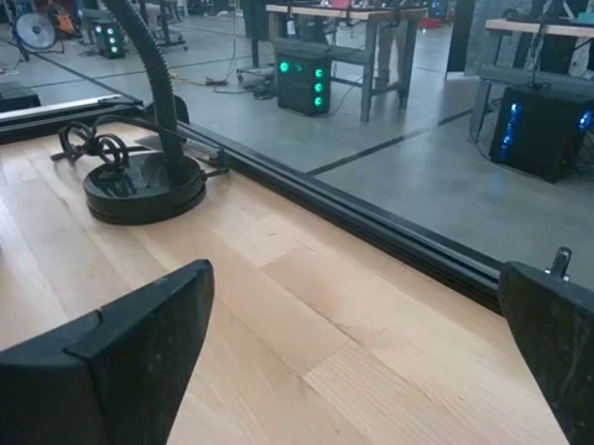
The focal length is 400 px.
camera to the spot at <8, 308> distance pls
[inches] Roughly 12.6in
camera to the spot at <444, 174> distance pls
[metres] Roughly 2.383m
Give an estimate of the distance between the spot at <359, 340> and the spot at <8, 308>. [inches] Roughly 10.7in
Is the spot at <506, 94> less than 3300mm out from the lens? Yes
